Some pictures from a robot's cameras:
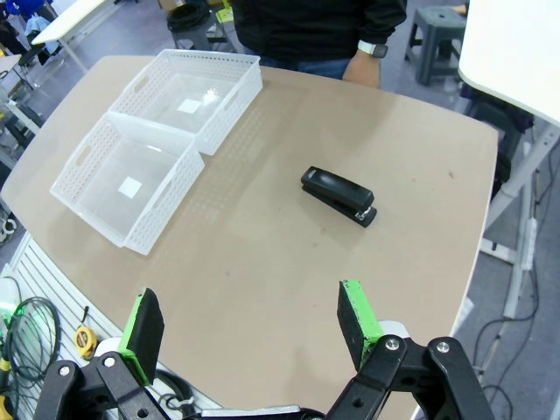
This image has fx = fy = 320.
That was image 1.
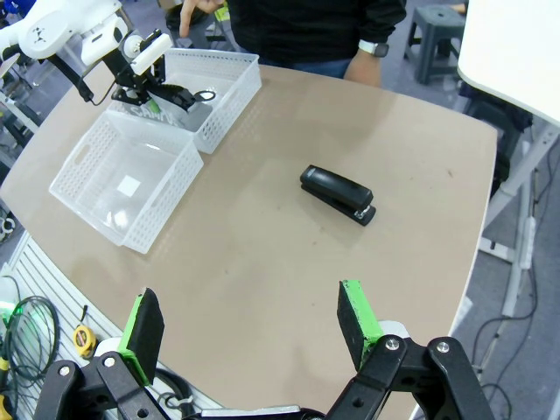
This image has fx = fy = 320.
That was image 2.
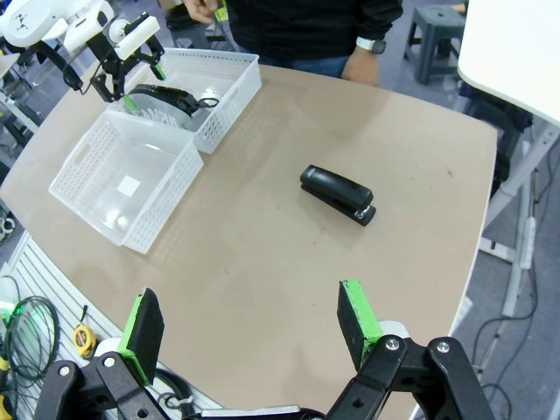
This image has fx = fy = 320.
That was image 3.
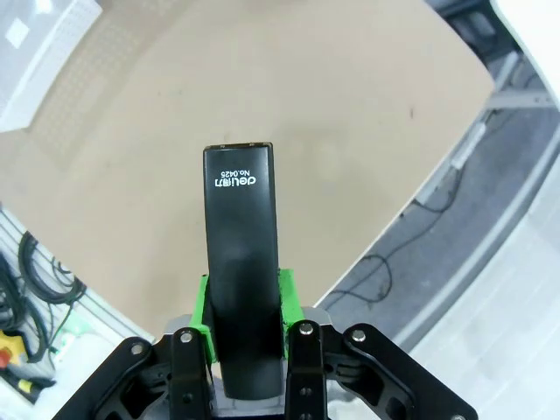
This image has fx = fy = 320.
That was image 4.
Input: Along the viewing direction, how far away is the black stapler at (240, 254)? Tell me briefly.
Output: 12.8 centimetres, roughly.
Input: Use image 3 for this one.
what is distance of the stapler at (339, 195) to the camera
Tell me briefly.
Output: About 42.7 centimetres.
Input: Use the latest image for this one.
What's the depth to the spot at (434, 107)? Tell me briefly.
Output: 35.5 centimetres or so.
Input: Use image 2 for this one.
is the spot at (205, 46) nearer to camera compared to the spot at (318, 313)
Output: no
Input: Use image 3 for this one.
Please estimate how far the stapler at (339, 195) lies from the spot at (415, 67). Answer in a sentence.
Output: That's roughly 179.8 centimetres.
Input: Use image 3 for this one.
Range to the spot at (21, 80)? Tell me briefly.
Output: Roughly 266.1 centimetres from the viewpoint.
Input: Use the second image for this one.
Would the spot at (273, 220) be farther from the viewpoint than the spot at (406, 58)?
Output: no
